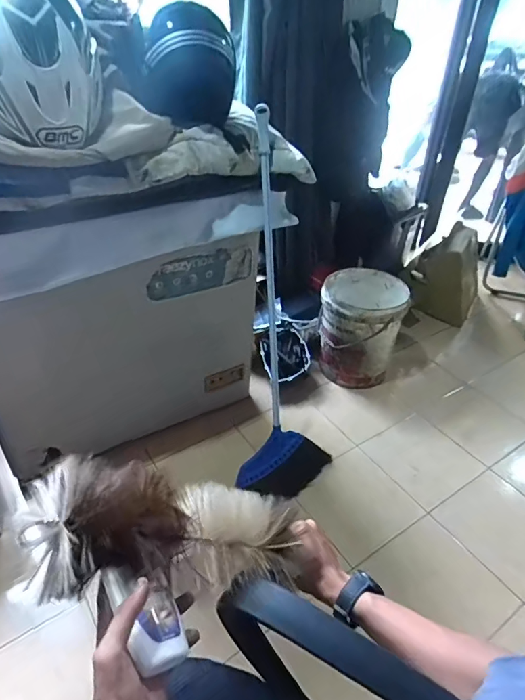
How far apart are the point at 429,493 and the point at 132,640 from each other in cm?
120.5

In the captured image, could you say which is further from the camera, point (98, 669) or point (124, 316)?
point (124, 316)

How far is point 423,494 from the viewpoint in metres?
1.411

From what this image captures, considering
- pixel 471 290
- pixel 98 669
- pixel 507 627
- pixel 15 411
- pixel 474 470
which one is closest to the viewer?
pixel 98 669

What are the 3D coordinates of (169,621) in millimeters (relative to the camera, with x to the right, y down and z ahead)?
(-91, 265, 436)

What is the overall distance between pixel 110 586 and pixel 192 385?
1.099m

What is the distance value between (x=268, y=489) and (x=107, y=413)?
57.1 centimetres

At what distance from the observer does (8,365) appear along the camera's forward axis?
4.309 feet

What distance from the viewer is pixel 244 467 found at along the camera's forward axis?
131.3 cm

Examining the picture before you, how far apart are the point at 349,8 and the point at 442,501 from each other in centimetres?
183.3

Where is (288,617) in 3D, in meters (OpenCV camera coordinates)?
(0.029, 0.293, 0.491)

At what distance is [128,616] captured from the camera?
1.266 ft

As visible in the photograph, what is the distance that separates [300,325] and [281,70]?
0.973 meters

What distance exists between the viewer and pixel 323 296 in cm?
173.9

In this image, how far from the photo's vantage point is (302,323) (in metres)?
1.959

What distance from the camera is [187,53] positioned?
38.00 inches

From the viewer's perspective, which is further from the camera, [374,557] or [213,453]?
[213,453]

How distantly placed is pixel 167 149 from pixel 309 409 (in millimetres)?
1072

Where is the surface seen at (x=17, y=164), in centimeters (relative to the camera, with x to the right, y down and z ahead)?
(-45.6, -34.5, 83.3)

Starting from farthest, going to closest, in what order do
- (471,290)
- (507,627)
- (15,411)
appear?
1. (471,290)
2. (15,411)
3. (507,627)

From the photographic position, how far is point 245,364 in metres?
1.643

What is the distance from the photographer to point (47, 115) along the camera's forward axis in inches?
32.89

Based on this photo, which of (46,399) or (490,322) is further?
(490,322)
